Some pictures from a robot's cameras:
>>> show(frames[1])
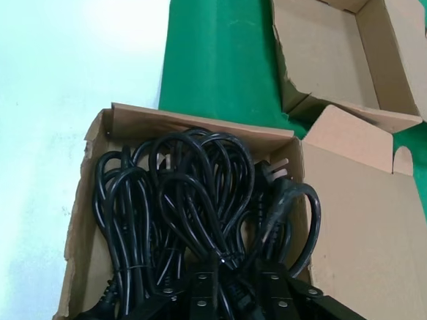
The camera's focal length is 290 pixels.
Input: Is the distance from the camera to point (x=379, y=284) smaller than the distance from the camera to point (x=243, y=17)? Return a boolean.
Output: True
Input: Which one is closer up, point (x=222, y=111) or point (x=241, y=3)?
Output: Point (x=222, y=111).
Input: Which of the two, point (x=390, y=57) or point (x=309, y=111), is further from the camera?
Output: Point (x=390, y=57).
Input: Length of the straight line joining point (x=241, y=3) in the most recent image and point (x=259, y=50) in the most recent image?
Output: 3.3 inches.
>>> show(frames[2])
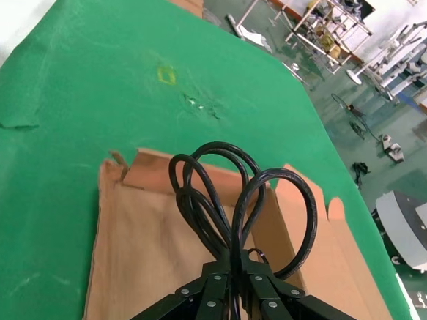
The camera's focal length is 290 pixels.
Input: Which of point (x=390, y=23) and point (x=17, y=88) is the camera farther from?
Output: Point (x=390, y=23).
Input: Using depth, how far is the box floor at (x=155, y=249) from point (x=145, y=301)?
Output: 1.9 inches.
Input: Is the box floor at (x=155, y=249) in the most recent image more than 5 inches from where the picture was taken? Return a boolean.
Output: True
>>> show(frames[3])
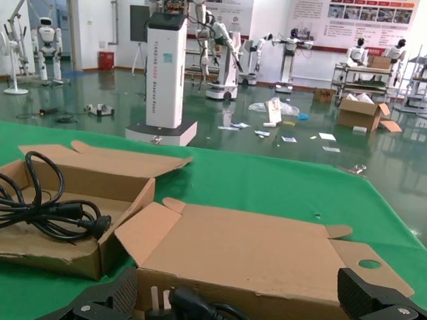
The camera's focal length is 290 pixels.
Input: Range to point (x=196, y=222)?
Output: 17.1 inches.
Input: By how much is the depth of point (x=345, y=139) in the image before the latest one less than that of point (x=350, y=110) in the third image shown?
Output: 57.8 inches.
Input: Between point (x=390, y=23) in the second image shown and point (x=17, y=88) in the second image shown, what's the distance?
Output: 225.0 inches.
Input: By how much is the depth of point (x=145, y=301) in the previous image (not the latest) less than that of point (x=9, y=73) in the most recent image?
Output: 185.0 inches.
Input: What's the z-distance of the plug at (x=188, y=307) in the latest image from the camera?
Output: 10.5 inches.
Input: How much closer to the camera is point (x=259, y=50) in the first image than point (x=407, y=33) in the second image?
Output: 165.1 inches.
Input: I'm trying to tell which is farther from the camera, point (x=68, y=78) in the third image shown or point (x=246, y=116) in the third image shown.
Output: Point (x=68, y=78) in the third image shown.
